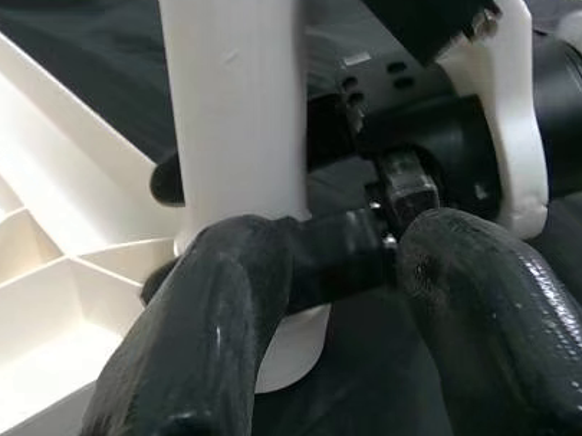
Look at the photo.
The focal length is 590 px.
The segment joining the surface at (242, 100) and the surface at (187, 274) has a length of 63 millimeters.
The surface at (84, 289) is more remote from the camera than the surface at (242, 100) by 53 millimeters.
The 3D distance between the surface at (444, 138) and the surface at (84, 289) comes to 116 millimeters.
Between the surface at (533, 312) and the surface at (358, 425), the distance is 127 millimeters.
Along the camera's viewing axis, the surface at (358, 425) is 179 millimeters out.
